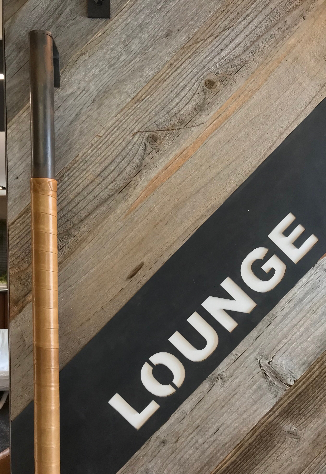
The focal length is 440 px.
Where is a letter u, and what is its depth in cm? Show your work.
Pixel: (189, 347)
Opposite edges: (183, 354), (209, 324)
Size in the image = √((209 - 183)² + (354 - 324)²) = 40 px
Real size ≈ 6.3 cm
Depth = focal length × real size / size in the image = 440 × 6.3 / 40 = 69.3 cm
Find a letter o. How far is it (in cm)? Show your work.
Pixel: (170, 365)
Opposite edges: (147, 389), (177, 359)
Size in the image = √((177 - 147)² + (389 - 359)²) = 42 px
Real size ≈ 6.6 cm
Depth = focal length × real size / size in the image = 440 × 6.6 / 42 = 69.1 cm
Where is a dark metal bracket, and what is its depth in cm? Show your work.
Pixel: (56, 66)
Opposite edges: (54, 40), (57, 87)
Size in the image = √((57 - 54)² + (87 - 40)²) = 47 px
Real size ≈ 7.2 cm
Depth = focal length × real size / size in the image = 440 × 7.2 / 47 = 67.4 cm
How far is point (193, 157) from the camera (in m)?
0.697
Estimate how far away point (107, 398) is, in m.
0.667
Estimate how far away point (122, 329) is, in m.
0.674
